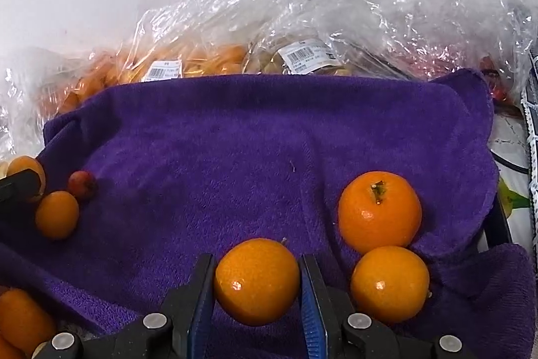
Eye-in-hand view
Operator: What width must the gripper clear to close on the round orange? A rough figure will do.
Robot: 3 cm
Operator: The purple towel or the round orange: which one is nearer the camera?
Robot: the round orange
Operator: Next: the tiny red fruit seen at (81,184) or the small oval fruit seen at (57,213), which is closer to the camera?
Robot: the small oval fruit
